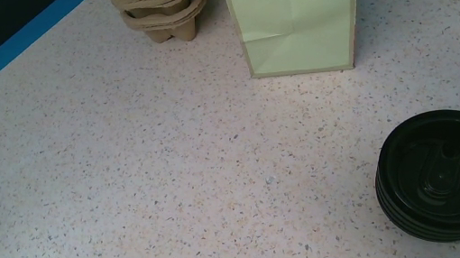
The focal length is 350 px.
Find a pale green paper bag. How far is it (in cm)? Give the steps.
Location: (293, 10)
Edges: (234, 18), (354, 18)
Size in pixels = 354 - 234 = 120 px
True size ~ 10.8 cm
Depth = focal length * true size / size in pixels = 350 * 10.8 / 120 = 31.5 cm
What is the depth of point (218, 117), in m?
0.382
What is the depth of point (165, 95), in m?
0.418
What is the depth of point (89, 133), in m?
0.422
